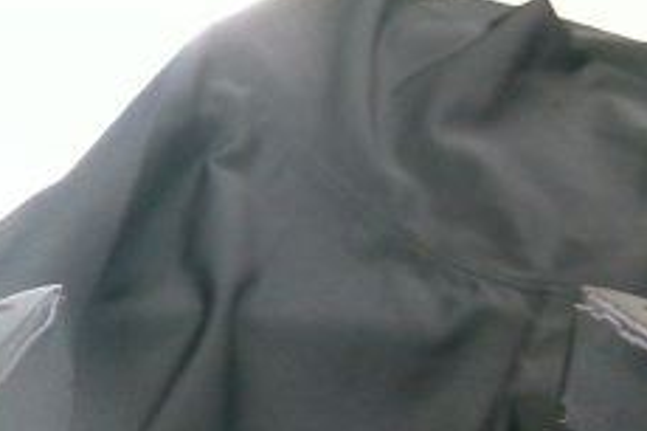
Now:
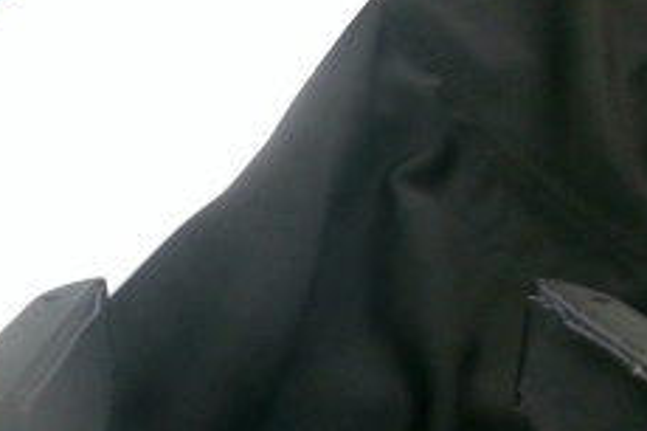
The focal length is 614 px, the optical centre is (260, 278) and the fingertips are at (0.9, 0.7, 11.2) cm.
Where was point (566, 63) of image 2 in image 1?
[350, 79]
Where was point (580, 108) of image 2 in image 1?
[356, 111]
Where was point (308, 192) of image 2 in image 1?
[141, 168]
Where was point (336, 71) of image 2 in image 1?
[169, 82]
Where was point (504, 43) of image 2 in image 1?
[300, 64]
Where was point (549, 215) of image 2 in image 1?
[327, 187]
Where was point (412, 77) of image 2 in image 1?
[228, 87]
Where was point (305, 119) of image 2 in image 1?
[142, 117]
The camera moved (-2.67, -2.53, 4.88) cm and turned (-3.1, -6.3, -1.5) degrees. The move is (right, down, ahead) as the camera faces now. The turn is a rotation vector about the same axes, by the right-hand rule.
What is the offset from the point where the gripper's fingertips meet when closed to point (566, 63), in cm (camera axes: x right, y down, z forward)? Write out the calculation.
Same point in image 1: (350, 79)
Lens distortion: small
With the camera's turn undone = (350, 79) rotated by (3.1, 6.3, 1.5) degrees = (429, 40)
Disparity in x = 429 − 566 = -137 px
Pixels from centre = 429 − 260 = 169 px
Depth = (focal length × move right − pixels from centre × move ahead) / disparity = (614 × (-2.67) − 169 × 4.88) / (-137) = (-1639.38 − 824.72) / (-137) = -2464.1 / (-137) = 18.0 cm
Right of the camera ≈ 9.1 cm
Down from the camera ≈ -6.4 cm
From the fingertips = (right, down, depth) − fingertips = (9.1, -6.4, 18.0) − (0.9, 0.7, 11.2) = (8.2, -7.1, 6.8) cm
Between the fingers? no
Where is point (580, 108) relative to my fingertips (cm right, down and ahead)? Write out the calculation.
Same point in image 1: (356, 111)
Lens distortion: small
With the camera's turn undone = (356, 111) rotated by (3.1, 6.3, 1.5) degrees = (434, 74)
Disparity in x = 434 − 580 = -146 px
Pixels from centre = 434 − 260 = 174 px
Depth = (focal length × move right − pixels from centre × move ahead) / disparity = (614 × (-2.67) − 174 × 4.88) / (-146) = (-1639.38 − 849.12) / (-146) = -2488.5 / (-146) = 17.0 cm
Right of the camera = (x − centre x) × depth / focal length = (580 − 260) × 17.0 / 614 = 8.9 cm
Down from the camera = (y − centre y) × depth / focal length = (108 − 278) × 17.0 / 614 = -4.7 cm
From the fingertips = (right, down, depth) − fingertips = (8.9, -4.7, 17.0) − (0.9, 0.7, 11.2) = (8.0, -5.4, 5.8) cm
Between the fingers? no
